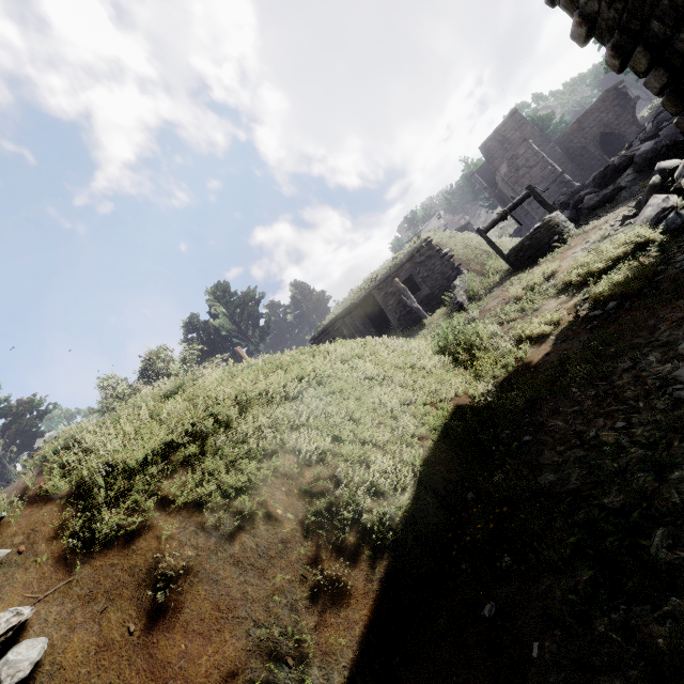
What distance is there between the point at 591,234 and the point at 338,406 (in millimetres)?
8725

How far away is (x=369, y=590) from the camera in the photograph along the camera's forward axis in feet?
10.2

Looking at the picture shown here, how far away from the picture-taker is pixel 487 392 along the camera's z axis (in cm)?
558

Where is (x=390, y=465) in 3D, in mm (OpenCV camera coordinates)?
(603, 1530, 4238)

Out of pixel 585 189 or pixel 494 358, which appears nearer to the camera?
pixel 494 358

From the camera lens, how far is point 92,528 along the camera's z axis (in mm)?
2977

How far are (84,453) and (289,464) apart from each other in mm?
2028

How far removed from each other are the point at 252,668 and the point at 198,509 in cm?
136

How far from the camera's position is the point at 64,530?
2.95 m

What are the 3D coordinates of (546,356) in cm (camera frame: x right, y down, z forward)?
(319, 22, 532)

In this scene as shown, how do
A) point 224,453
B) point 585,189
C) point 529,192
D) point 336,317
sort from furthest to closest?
point 336,317, point 585,189, point 529,192, point 224,453

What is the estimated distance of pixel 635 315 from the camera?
4660 millimetres

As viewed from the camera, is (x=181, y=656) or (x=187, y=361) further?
(x=187, y=361)

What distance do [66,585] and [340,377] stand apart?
12.9 feet

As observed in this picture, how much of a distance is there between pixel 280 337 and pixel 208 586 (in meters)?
53.6

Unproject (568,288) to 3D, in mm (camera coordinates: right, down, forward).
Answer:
(4513, -1078, 6828)

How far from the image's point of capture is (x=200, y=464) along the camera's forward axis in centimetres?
379

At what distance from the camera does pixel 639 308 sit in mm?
4758

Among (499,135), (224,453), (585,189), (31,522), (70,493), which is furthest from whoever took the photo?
(499,135)

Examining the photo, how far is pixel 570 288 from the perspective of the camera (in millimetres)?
6789

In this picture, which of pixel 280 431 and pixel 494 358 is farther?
pixel 494 358

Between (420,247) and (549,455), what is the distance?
479 inches

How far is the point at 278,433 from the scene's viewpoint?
14.2 ft
